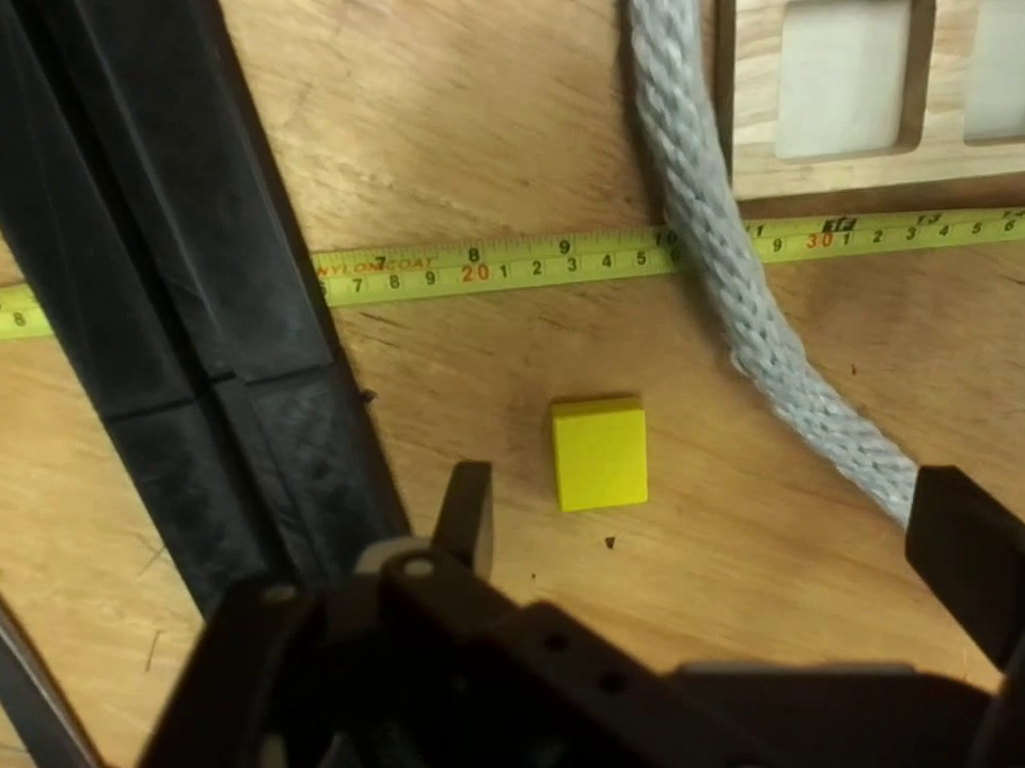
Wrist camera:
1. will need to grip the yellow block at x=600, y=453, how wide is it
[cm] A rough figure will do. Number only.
3
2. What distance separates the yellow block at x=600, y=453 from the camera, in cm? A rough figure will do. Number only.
23
